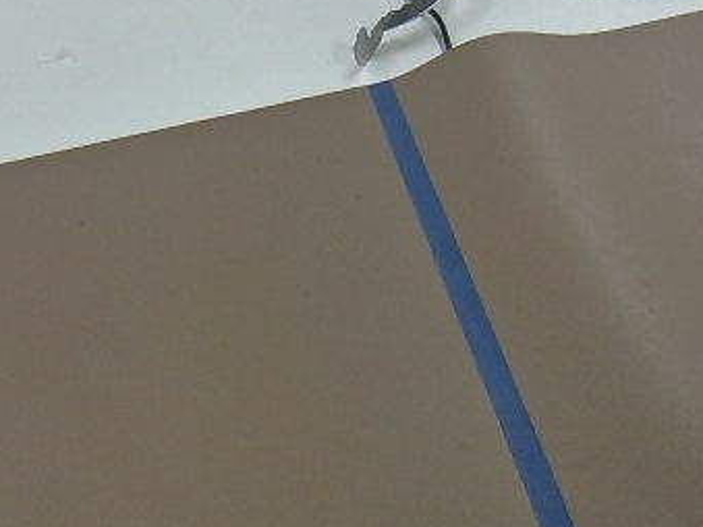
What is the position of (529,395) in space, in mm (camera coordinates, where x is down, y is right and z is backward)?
(44, 59, -315)

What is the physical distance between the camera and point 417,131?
0.39 meters

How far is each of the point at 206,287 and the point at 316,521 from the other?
10.2 centimetres

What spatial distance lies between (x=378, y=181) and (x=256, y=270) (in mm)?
61

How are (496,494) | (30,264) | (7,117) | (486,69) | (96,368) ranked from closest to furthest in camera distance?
1. (496,494)
2. (96,368)
3. (30,264)
4. (486,69)
5. (7,117)

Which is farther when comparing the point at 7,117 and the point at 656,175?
the point at 7,117

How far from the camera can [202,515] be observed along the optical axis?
0.30 metres

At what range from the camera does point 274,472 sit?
1.006 feet

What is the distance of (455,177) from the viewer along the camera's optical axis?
378 mm

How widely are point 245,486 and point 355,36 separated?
1.181 feet

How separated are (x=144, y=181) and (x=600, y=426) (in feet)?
0.66

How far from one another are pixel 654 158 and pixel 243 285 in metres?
0.17

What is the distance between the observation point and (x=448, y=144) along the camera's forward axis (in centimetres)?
38.9

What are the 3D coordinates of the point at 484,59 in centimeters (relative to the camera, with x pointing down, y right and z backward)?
(-8.6, 5.6, -41.2)

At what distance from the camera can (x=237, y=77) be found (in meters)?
0.58

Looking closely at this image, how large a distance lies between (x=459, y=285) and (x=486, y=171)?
0.06 m

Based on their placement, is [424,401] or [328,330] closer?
[424,401]

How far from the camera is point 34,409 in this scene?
0.33m

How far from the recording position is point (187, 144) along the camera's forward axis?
0.40 m

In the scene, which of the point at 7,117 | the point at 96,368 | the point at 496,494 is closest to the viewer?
the point at 496,494

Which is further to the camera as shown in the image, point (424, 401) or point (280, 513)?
point (424, 401)

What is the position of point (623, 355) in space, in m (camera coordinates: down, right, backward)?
(0.031, 0.092, -0.321)

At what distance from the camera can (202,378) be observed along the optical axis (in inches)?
13.02
